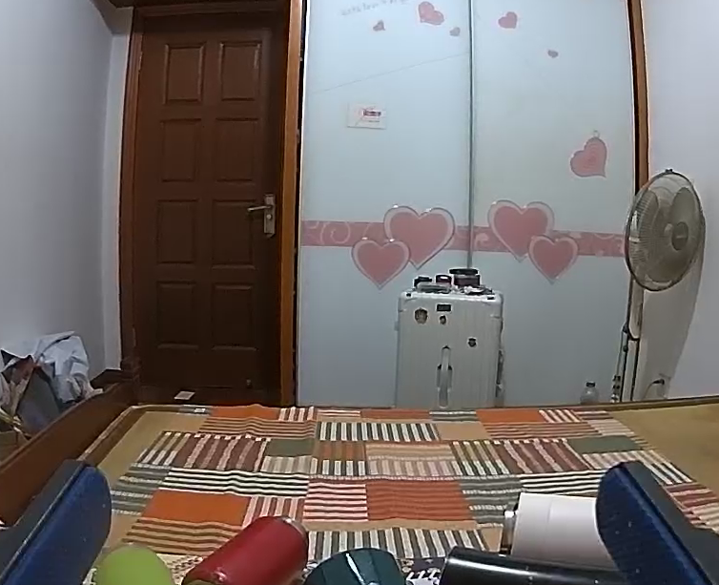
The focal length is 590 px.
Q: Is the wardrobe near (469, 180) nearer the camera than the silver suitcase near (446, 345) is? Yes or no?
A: No.
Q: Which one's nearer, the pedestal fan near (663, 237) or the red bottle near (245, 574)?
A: The red bottle is in front.
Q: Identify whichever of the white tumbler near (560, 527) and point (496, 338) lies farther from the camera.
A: Point (496, 338) is the farther one.
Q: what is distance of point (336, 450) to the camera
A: Maybe 125.1 cm.
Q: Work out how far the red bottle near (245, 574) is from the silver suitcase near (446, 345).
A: Roughly 168.4 cm.
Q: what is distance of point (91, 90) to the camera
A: The depth is 250.9 cm.
